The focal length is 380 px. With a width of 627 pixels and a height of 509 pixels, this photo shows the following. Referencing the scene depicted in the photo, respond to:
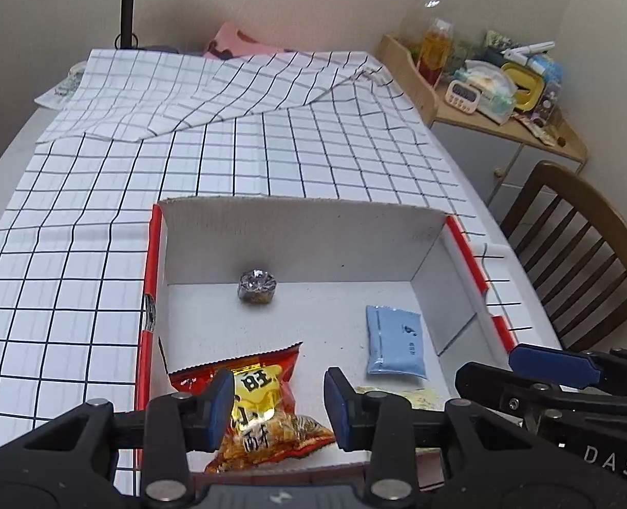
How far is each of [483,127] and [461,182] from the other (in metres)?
0.271

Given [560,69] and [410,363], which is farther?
[560,69]

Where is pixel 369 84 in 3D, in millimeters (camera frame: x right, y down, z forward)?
(123, -358, 748)

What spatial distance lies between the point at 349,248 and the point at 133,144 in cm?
36.4

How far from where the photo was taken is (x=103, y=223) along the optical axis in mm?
399

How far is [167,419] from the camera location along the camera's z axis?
0.256 feet

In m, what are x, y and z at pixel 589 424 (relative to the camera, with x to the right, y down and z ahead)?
(0.094, 0.053, 0.094)

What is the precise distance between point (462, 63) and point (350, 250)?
77.1 centimetres

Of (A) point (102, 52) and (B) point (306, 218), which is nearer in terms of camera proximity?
(B) point (306, 218)

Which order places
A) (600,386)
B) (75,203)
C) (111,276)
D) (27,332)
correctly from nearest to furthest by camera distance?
(600,386), (27,332), (111,276), (75,203)

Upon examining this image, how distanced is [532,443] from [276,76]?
0.772 m

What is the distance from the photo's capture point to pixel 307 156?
1.887 ft

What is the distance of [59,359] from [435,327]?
0.372 metres

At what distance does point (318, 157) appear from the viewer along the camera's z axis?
578 mm

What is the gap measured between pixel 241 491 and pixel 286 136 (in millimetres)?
596

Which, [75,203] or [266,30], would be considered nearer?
[75,203]

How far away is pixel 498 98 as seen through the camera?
2.614 ft

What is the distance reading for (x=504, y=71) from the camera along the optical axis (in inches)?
30.95

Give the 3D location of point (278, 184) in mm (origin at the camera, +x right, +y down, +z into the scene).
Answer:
(-47, -95, 512)

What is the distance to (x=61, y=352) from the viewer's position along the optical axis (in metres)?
0.288

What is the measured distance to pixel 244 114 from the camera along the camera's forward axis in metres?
0.624

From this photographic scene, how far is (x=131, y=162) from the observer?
48.3cm

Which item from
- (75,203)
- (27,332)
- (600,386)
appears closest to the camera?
(600,386)
